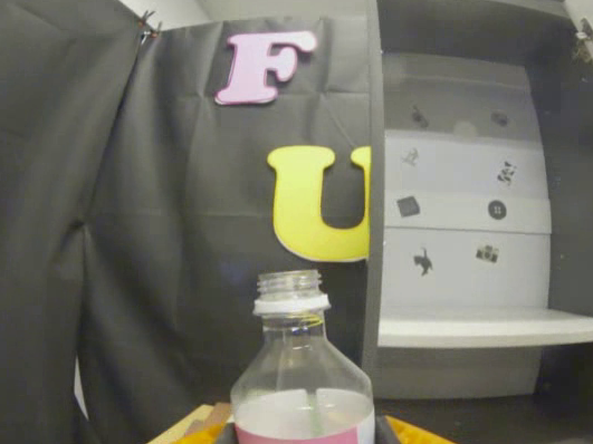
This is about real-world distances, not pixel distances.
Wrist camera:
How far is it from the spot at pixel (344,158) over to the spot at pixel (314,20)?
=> approx. 70.0cm
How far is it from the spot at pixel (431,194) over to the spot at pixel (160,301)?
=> approx. 76.1cm
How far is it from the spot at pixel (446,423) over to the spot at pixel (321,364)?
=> approx. 52.4cm
